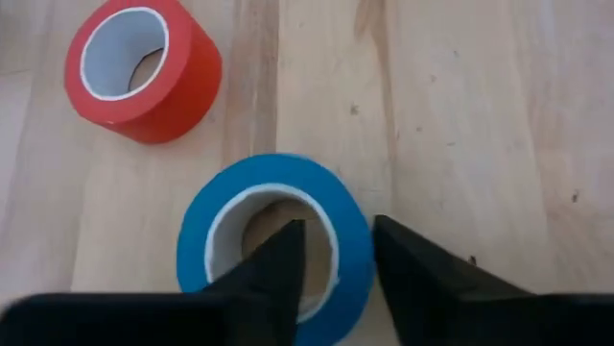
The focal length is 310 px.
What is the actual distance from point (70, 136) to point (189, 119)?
5.4 centimetres

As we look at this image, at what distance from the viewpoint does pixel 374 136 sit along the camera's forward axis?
4.09 inches

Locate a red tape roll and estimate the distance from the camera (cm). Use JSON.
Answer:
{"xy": [144, 66], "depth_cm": 12.6}

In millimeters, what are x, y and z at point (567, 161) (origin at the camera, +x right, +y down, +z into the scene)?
(79, -4, 94)

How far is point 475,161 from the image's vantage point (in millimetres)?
98

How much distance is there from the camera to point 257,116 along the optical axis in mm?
111

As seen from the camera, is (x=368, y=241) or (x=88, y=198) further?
(x=88, y=198)

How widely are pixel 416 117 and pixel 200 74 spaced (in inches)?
2.91

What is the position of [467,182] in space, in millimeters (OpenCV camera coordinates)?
(50, 2, 97)

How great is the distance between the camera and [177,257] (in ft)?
0.295

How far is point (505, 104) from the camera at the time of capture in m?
0.099

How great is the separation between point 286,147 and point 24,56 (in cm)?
12.3

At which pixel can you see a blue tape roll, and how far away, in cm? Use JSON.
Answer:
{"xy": [351, 231], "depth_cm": 8.3}

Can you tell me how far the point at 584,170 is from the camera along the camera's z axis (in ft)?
0.304

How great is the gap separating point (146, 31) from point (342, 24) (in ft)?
0.239

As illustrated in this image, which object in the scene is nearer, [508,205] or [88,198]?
[508,205]

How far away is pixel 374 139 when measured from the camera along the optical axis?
10.4 cm

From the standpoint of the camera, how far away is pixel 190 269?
0.288 feet

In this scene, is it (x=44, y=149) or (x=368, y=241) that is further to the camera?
(x=44, y=149)
